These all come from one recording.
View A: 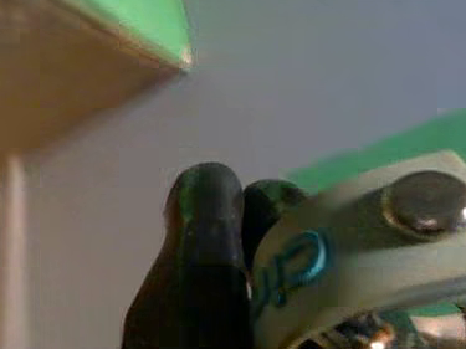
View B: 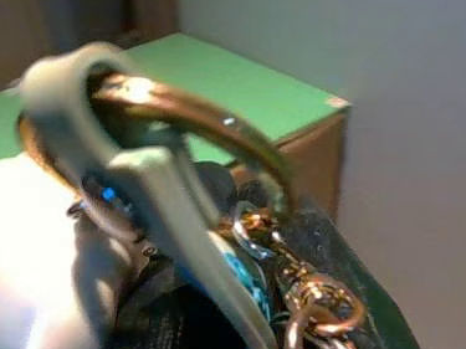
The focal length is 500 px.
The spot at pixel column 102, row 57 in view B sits 61 mm from the camera.
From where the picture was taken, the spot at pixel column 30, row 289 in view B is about 67 mm away.
